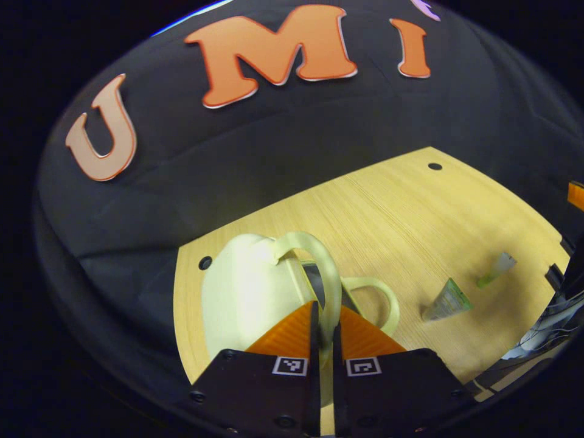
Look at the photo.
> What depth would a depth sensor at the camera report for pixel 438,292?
11.9 in.
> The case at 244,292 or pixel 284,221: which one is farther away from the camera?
Pixel 284,221.
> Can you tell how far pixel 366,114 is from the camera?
20.8 in.
